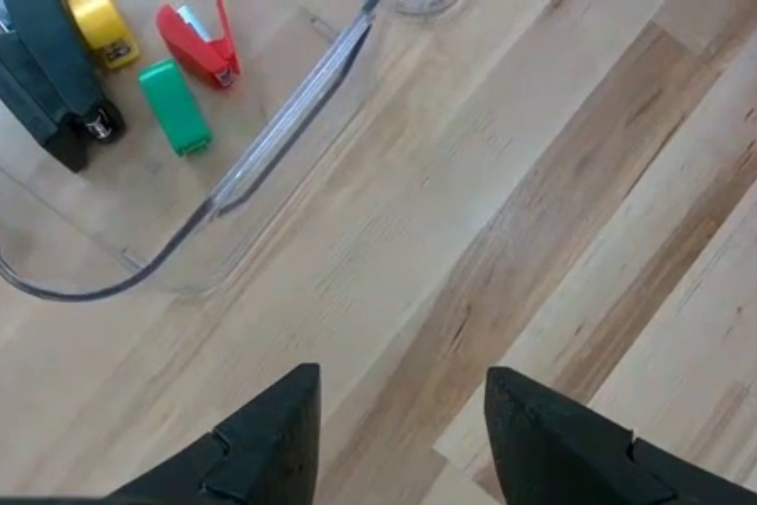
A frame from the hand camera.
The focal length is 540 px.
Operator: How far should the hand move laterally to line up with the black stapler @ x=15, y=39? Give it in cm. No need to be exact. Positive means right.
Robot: -15
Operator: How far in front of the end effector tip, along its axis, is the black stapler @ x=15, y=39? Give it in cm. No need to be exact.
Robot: 15
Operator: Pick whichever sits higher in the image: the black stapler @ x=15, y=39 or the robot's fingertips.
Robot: the black stapler @ x=15, y=39
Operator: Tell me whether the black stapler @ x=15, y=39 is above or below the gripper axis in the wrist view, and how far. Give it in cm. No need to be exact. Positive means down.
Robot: -8
